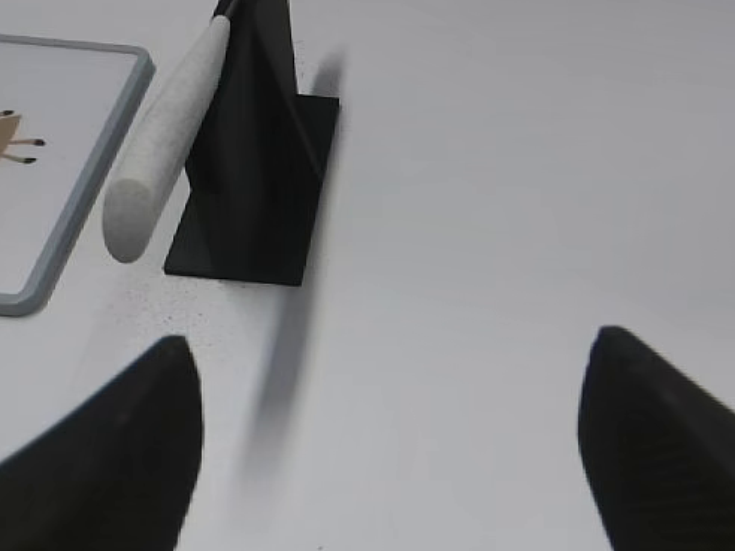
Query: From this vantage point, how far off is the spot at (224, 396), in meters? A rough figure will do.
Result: Close to 0.38 m.
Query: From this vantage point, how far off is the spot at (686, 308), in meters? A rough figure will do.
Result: Close to 0.41 m.
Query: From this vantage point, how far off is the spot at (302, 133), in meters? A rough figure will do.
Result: Close to 0.43 m.
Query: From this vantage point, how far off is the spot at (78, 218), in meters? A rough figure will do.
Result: Close to 0.45 m.
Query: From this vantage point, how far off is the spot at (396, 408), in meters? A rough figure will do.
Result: Close to 0.38 m.
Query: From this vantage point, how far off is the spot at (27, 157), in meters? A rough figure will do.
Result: Close to 0.47 m.
